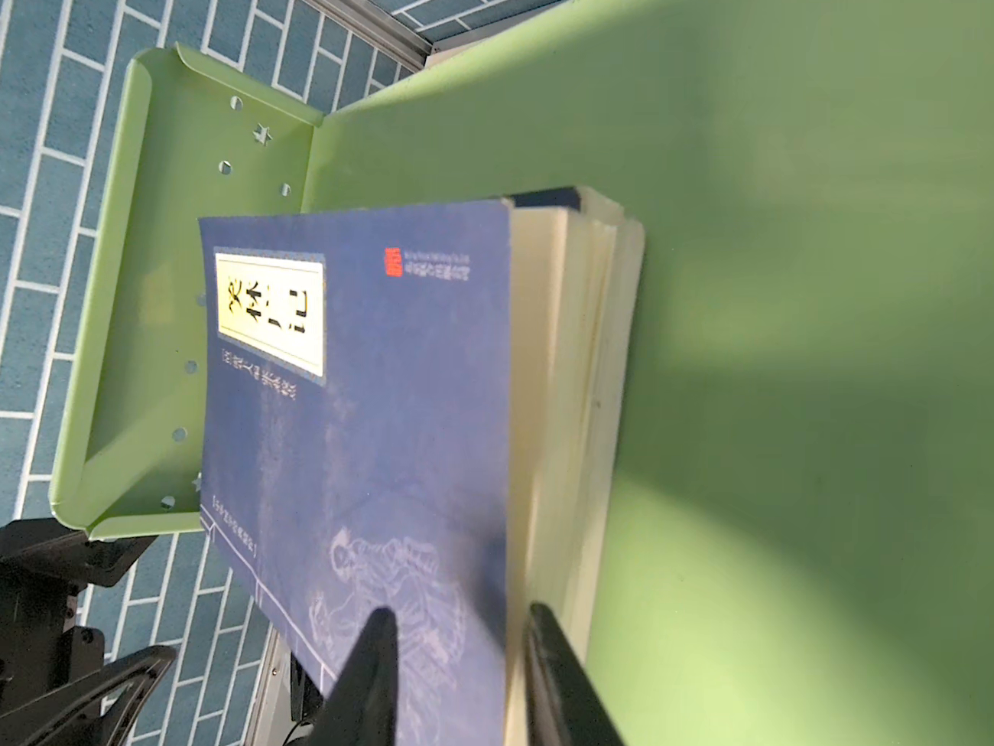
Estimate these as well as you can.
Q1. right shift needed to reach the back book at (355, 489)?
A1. no

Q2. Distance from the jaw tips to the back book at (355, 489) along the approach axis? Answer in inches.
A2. 1.7

